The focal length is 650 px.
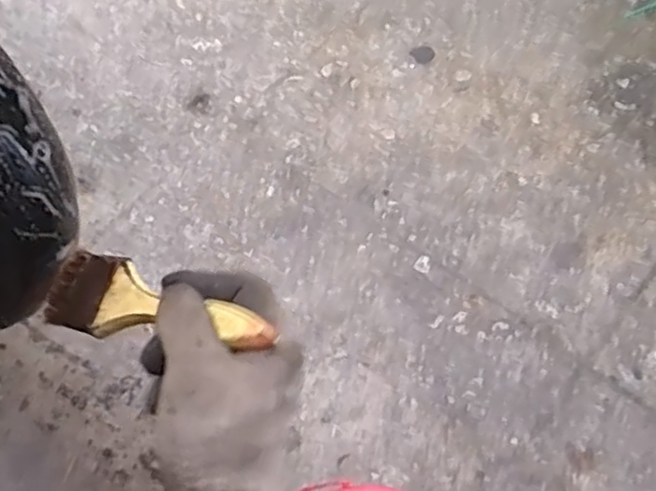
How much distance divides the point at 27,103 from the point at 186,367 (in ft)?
0.589

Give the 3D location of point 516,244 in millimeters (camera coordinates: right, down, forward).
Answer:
(203, -2, 693)

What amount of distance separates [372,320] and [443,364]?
8.2 cm

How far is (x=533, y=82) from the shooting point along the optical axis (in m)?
0.786

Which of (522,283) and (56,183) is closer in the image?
(56,183)

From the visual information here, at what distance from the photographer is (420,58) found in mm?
805

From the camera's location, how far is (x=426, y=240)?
0.694 meters

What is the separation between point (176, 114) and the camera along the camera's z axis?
75.9cm

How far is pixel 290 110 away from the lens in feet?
2.504

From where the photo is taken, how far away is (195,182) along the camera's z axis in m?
0.719

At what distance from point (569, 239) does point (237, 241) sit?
358mm

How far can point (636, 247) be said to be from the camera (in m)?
0.698

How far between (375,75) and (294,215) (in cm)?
21.7

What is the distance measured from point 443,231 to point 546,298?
0.415ft

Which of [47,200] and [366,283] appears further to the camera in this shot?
[366,283]

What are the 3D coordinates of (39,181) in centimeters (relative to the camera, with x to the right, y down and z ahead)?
(-16.5, -3.7, 36.9)

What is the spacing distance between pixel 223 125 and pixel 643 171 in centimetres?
48.7

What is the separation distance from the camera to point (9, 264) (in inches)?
16.00

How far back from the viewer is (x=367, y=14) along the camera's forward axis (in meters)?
0.834

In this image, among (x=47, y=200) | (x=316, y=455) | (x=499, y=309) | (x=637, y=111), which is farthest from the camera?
(x=637, y=111)

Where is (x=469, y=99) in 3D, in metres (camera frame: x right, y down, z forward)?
(0.172, -0.176, 0.780)

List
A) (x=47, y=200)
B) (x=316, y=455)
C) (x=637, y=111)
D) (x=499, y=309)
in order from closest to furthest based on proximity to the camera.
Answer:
(x=47, y=200), (x=316, y=455), (x=499, y=309), (x=637, y=111)

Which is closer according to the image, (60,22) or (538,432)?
(538,432)
